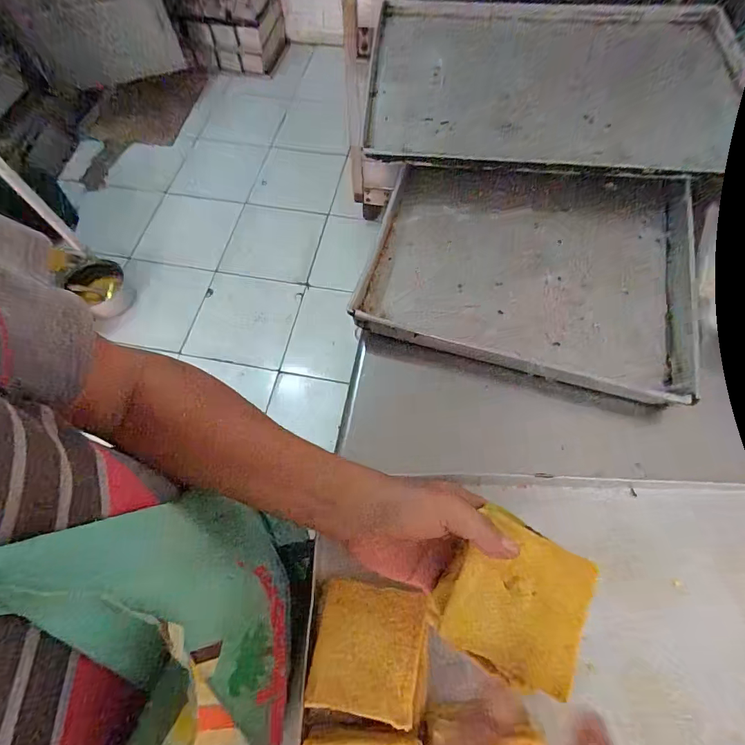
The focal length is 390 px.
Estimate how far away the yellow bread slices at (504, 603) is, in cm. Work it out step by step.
Opposite edges: (432, 590), (575, 674)
Real span ≈ 12.1 cm
Span in the image = sqrt((575 - 432)^2 + (674 - 590)^2) = 166 px
Depth = focal length * real span / span in the image = 390 * 12.1 / 166 = 28.4 cm
